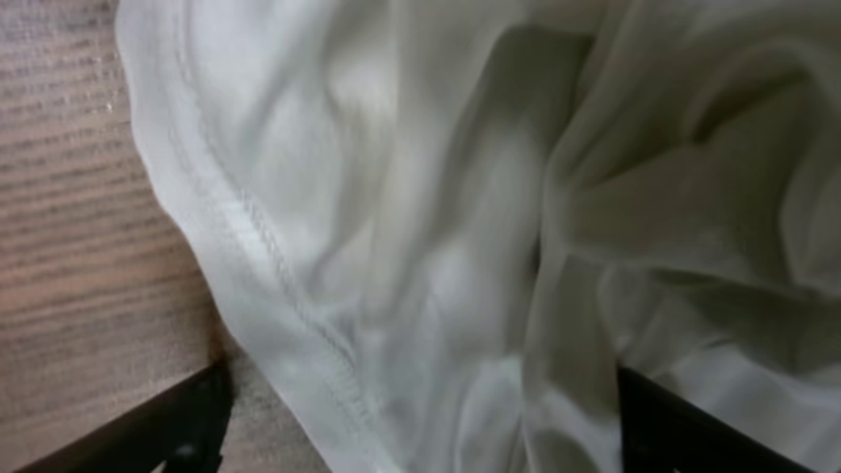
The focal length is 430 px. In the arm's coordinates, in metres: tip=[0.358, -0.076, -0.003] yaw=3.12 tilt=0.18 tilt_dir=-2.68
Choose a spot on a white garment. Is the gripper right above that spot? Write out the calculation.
White garment: at (497, 192)
Spot straight below the gripper: (417, 387)
Error right in the picture ≈ 0.016 m
Error up in the picture ≈ 0.044 m
Picture right, in the arm's axes = (cos(yaw), sin(yaw)) = (cos(3.12), sin(3.12)) = (-1.000, 0.022)
Picture up, in the arm's axes = (-sin(yaw), cos(yaw)) = (-0.022, -1.000)
Move = error right · picture right + error up · picture up = 0.016 · (-1.000, 0.022) + 0.044 · (-0.022, -1.000) = (-0.017, -0.044) m
Target = tip + move = (0.358, -0.076) + (-0.017, -0.044) = (0.341, -0.120) m
Distance to move = √((-0.017)² + (-0.044)²) = 0.047 m
Lined up (within 0.02 m)? 0.047 ≥ 0.02, so no
